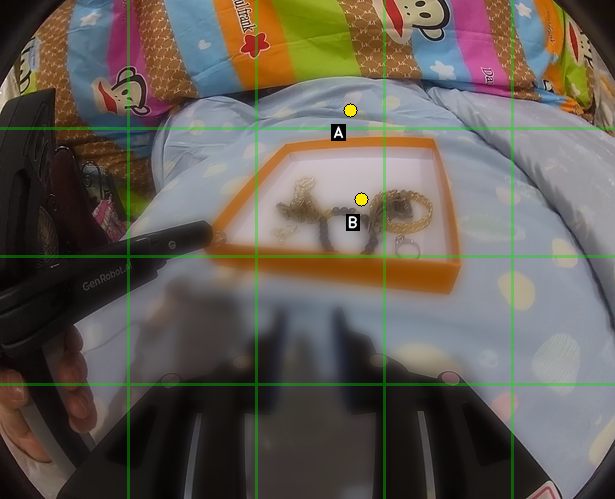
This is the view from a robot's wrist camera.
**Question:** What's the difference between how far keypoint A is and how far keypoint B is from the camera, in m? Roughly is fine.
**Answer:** 0.13 m.

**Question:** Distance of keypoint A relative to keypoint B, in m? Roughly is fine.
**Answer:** 0.25 m.

